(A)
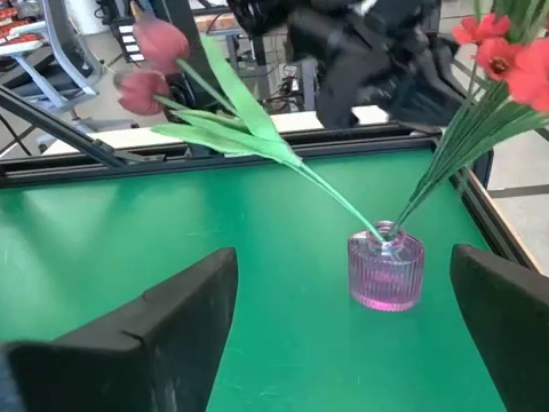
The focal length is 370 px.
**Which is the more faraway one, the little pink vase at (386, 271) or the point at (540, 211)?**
point at (540, 211)

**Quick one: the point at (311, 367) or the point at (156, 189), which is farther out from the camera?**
point at (156, 189)

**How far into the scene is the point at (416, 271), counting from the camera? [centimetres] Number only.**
31.3

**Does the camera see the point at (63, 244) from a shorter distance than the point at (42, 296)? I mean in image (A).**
no

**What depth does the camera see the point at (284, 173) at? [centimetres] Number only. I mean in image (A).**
57.5

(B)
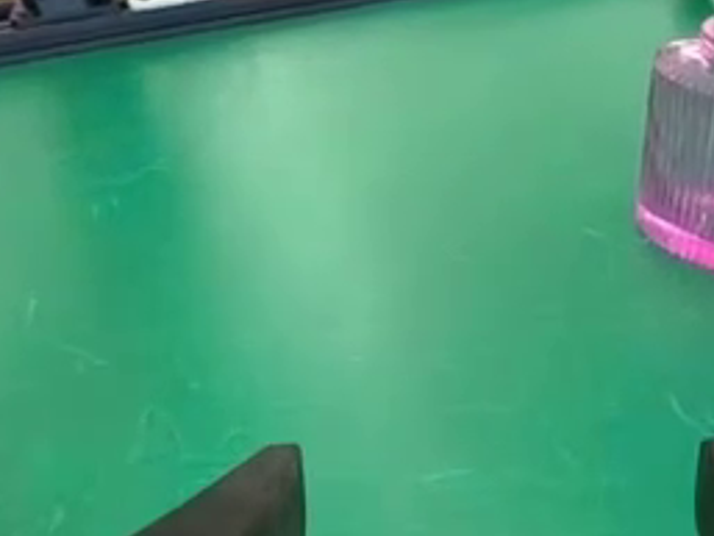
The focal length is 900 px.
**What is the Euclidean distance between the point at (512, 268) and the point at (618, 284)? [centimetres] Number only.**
4.0

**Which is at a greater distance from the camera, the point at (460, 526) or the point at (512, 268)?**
point at (512, 268)

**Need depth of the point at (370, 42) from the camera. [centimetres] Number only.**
52.2

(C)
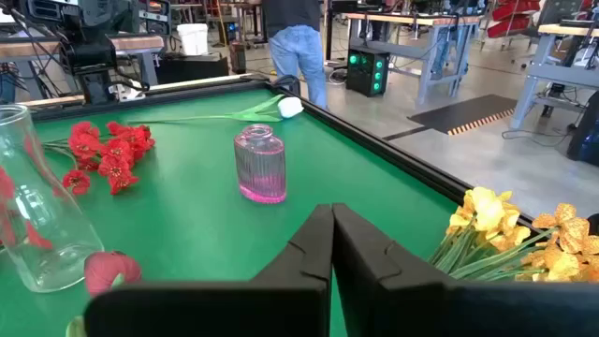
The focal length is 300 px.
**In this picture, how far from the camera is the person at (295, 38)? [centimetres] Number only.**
159.2

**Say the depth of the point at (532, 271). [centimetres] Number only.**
22.7

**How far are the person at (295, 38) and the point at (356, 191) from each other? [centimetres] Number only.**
141.3

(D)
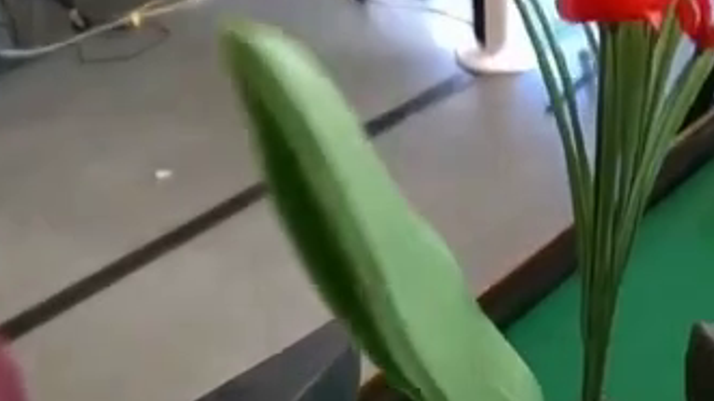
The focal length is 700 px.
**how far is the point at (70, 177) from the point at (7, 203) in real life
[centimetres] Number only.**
17.9

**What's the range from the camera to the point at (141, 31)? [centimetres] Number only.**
300.2

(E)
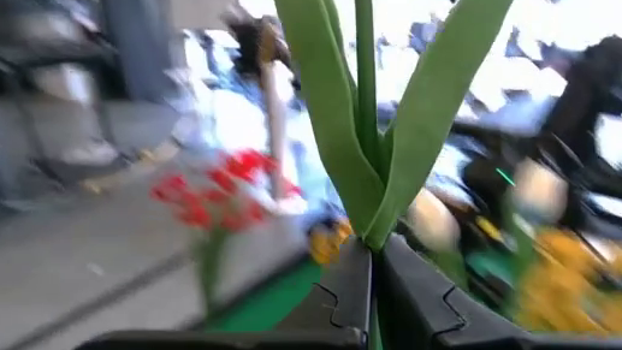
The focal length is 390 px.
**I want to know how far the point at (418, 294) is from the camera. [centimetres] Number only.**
7.2

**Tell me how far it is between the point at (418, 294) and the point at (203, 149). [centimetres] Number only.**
388.0

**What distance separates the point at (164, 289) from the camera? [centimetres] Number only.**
201.9

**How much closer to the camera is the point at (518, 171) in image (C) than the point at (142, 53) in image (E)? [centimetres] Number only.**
283.7

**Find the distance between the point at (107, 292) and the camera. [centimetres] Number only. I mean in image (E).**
199.6

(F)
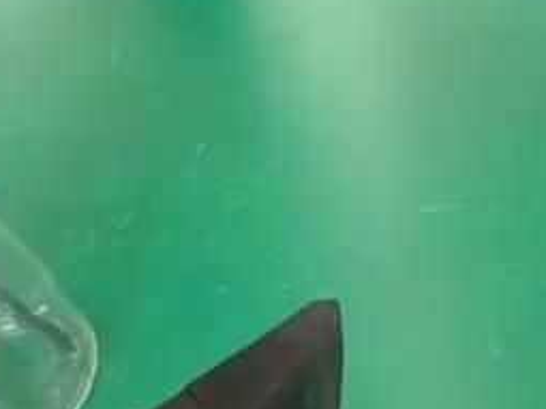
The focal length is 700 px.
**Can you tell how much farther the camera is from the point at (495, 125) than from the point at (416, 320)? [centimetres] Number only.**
6.0

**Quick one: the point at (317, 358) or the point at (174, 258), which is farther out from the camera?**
point at (174, 258)

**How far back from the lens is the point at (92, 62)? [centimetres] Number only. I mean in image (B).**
53.7

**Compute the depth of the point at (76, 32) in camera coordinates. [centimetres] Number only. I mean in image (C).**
54.1

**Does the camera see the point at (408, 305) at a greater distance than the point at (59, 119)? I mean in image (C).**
no

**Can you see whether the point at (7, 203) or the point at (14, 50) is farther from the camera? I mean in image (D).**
point at (14, 50)

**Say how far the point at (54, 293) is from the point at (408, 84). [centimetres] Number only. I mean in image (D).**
128.5

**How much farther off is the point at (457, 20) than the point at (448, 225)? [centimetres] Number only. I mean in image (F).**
9.2

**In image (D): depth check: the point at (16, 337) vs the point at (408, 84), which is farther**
point at (408, 84)

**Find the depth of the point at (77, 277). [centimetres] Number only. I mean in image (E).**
211.2

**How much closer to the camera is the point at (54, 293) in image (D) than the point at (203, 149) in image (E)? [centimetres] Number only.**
195.8

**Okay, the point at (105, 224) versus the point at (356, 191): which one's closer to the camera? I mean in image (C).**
point at (105, 224)

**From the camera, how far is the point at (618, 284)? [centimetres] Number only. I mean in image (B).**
32.7

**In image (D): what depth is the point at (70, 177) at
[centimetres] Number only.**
224.3

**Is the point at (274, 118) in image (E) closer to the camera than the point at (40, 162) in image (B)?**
no

